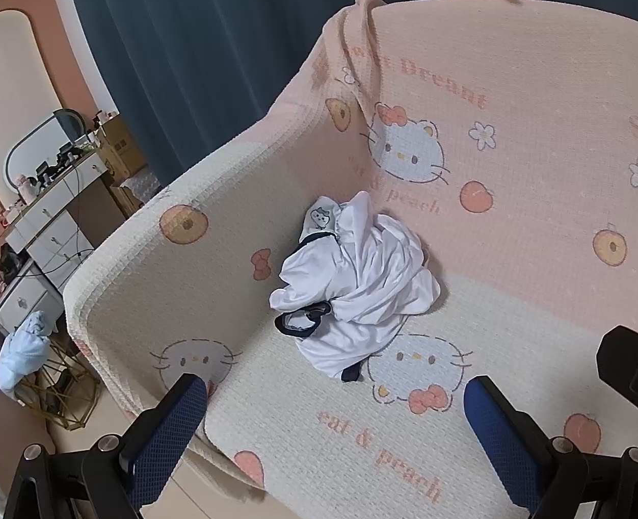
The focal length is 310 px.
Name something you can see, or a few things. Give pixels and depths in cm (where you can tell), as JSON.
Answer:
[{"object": "pink-and-cream cat-print blanket", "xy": [542, 151], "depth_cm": 42.5}, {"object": "white dresser", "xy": [48, 233]}, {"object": "dark teal curtain", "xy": [196, 39], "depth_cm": 54.1}, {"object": "crumpled white shirt", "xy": [364, 284], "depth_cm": 38.0}]

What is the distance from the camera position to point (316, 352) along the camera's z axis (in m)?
0.397

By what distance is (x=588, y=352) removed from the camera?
29.8 cm

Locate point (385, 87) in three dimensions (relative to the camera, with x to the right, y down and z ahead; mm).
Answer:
(117, -319, 509)

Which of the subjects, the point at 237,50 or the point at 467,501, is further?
the point at 237,50

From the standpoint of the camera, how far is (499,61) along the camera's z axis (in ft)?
1.304

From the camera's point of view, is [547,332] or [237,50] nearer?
[547,332]

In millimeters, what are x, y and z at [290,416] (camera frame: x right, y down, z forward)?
(-38, 196, 360)

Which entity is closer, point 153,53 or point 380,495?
point 380,495

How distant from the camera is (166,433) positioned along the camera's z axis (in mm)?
74

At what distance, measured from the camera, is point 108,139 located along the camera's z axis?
3.829ft

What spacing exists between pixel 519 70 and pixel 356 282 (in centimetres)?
46.4

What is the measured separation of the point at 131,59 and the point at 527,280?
1.032 meters

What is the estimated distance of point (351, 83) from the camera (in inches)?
18.72

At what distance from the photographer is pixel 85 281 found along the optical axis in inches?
10.77

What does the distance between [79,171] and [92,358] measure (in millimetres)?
1499

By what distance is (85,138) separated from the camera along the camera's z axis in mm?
1348

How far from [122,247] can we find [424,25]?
1.857ft
